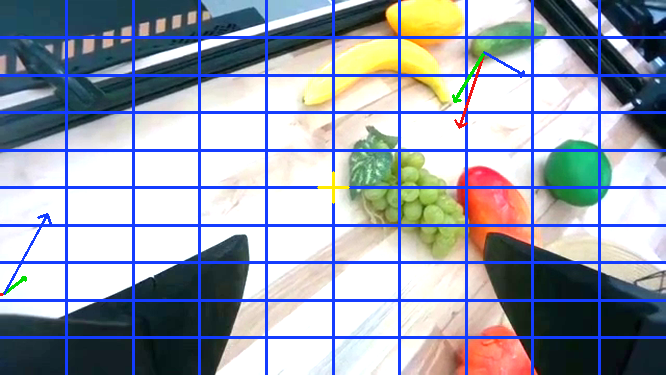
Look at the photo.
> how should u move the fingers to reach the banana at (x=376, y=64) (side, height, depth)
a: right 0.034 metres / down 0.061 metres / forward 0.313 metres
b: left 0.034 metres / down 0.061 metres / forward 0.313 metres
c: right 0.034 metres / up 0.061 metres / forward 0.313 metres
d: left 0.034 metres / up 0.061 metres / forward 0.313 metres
c: right 0.034 metres / up 0.061 metres / forward 0.313 metres
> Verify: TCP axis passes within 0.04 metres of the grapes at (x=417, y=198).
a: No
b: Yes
a: No
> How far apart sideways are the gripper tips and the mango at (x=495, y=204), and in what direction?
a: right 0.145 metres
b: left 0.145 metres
a: right 0.145 metres
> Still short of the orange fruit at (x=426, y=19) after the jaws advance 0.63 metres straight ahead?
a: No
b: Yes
a: No
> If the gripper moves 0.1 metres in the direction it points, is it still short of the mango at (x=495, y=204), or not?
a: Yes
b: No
a: Yes
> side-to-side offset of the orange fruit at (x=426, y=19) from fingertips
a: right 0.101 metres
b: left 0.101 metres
a: right 0.101 metres
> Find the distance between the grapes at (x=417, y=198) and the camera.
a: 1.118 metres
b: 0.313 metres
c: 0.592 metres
b: 0.313 metres
